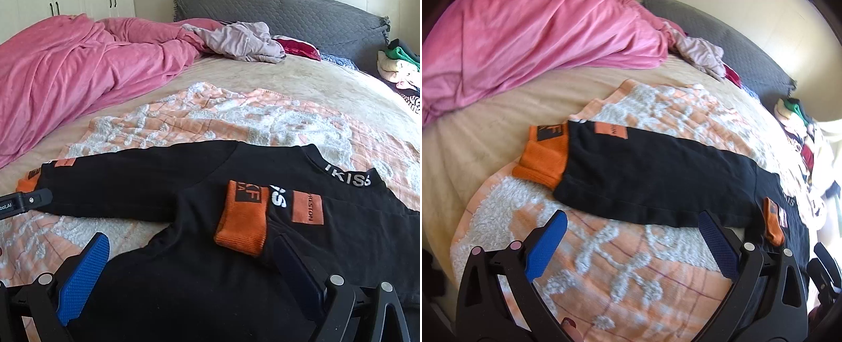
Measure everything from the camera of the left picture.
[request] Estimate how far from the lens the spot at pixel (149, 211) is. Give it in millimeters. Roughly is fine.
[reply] 223 mm
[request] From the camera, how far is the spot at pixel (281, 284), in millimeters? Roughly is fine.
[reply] 167 mm
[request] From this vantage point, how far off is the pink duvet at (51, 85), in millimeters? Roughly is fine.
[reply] 358 mm
